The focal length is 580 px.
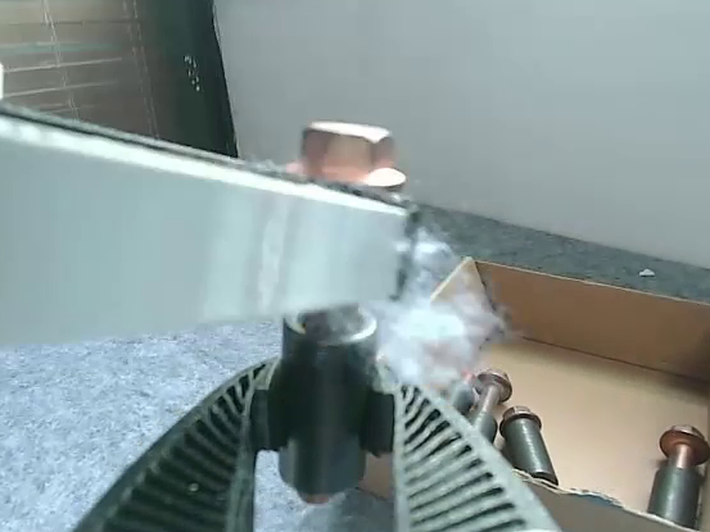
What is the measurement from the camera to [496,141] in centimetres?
51.0

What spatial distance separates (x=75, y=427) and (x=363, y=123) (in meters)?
0.400

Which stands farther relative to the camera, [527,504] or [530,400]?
[530,400]

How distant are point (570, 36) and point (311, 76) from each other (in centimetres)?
29.1

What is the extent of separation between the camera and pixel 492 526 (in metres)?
0.079

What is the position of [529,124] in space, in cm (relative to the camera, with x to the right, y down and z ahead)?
(14.6, -11.8, 48.3)

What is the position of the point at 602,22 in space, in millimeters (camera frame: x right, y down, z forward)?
(177, -175, 413)

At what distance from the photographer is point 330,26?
584 millimetres

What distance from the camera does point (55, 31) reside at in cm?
58.9

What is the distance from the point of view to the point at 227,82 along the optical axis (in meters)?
0.734

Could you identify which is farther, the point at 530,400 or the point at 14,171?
the point at 530,400

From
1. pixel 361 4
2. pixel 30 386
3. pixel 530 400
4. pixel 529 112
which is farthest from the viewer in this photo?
pixel 361 4

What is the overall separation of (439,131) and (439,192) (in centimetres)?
6.2

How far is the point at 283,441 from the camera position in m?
0.112

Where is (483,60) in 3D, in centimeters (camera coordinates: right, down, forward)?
(10.8, -17.4, 48.8)

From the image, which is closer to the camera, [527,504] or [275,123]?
[527,504]

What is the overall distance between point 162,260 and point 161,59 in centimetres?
67.8

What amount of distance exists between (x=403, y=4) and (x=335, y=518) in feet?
1.422

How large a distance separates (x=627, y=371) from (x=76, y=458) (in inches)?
12.23

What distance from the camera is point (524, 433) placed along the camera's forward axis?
275 millimetres

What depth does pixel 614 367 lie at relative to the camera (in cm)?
33.8

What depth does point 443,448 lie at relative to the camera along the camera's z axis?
0.095 meters

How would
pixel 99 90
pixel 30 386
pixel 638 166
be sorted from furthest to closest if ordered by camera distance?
pixel 99 90 → pixel 638 166 → pixel 30 386
